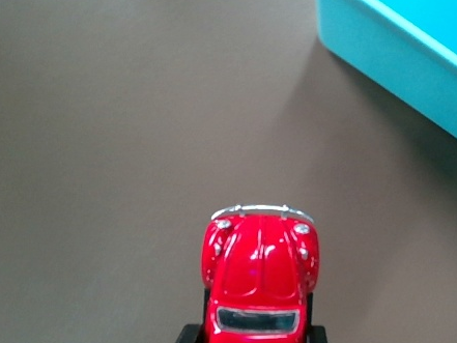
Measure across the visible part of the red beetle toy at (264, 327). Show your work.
Real span ≈ 3.5 cm
Edges: (204, 325), (306, 329)
Apparent span = √((306 − 204)² + (329 − 325)²) = 102 px
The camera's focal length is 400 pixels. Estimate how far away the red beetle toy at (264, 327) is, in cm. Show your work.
Depth = focal length × real span ÷ apparent span = 400 × 3.5 ÷ 102 = 13.7 cm
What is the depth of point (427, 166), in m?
0.288
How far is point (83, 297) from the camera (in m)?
0.288
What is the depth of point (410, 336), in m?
0.286
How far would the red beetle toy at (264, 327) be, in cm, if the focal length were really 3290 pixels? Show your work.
Depth = focal length × real span ÷ apparent span = 3290 × 3.5 ÷ 102 = 112.9 cm
